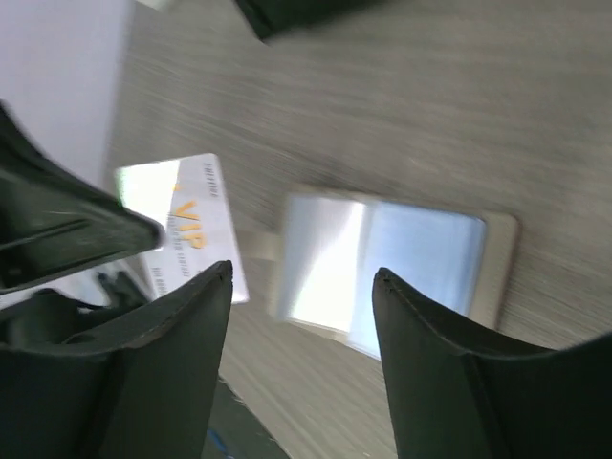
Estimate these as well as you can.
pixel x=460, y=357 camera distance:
6.6 centimetres
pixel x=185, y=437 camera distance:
9.8 centimetres
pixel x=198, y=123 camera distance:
40.1 centimetres
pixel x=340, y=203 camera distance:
25.8 centimetres
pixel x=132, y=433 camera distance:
7.0 centimetres
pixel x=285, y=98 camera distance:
31.0 centimetres
